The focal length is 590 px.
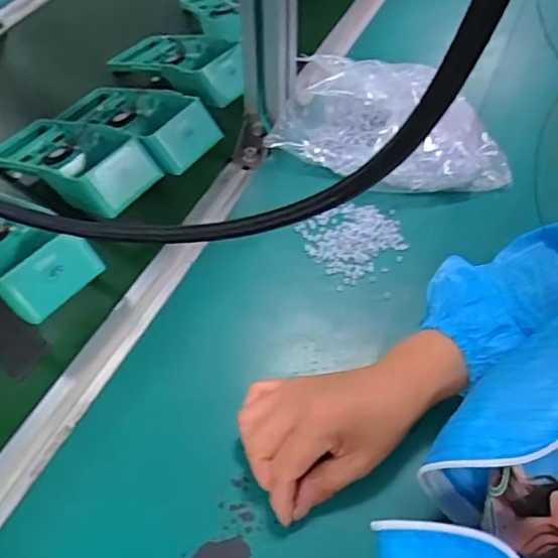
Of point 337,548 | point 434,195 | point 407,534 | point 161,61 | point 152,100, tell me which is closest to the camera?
point 407,534

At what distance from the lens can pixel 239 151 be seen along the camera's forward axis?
0.624 meters

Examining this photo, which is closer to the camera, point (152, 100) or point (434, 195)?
point (434, 195)

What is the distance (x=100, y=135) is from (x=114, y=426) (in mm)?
322

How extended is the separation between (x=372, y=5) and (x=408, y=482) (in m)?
0.648

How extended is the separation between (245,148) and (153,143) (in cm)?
9.8

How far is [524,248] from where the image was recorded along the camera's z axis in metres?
0.463

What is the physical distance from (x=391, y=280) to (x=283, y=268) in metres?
0.096

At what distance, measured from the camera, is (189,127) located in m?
0.597

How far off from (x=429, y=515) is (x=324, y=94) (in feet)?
1.346

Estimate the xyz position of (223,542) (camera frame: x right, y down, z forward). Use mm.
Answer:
(-37, 173, 388)

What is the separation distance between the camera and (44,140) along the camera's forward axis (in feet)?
2.075

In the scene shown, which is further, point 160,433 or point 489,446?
point 160,433

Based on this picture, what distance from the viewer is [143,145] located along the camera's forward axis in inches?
22.57

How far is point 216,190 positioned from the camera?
0.595 metres

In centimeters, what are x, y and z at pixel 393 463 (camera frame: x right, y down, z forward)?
(7.8, 12.6, 40.4)

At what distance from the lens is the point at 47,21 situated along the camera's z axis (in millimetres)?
870

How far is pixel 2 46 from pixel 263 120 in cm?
45.6

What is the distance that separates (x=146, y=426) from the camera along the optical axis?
438 millimetres

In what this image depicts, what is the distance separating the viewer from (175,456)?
0.426 metres

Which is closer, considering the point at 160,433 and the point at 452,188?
the point at 160,433

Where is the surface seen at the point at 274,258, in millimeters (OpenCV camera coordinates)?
(-4, -19, 537)

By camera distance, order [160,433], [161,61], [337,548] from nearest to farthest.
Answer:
[337,548], [160,433], [161,61]
